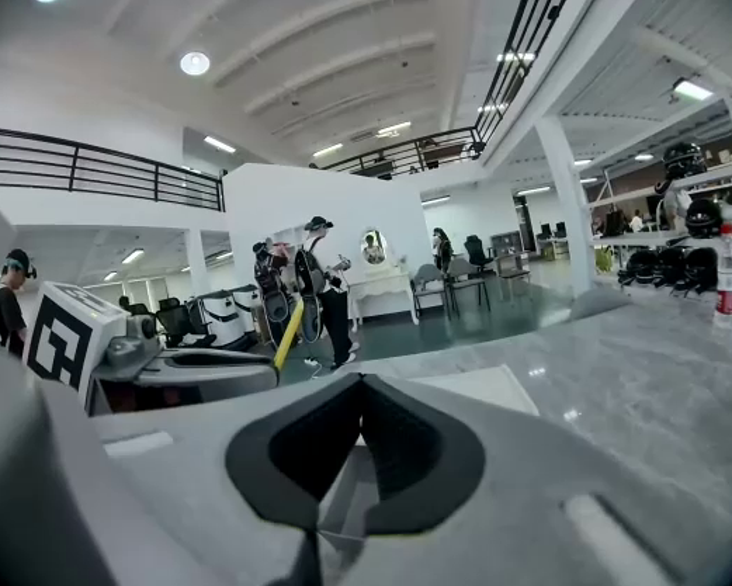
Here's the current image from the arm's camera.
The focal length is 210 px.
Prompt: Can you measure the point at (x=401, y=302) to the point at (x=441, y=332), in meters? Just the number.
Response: 0.93

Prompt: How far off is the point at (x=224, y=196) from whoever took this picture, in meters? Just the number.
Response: 3.77

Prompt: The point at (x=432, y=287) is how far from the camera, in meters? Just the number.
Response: 3.03

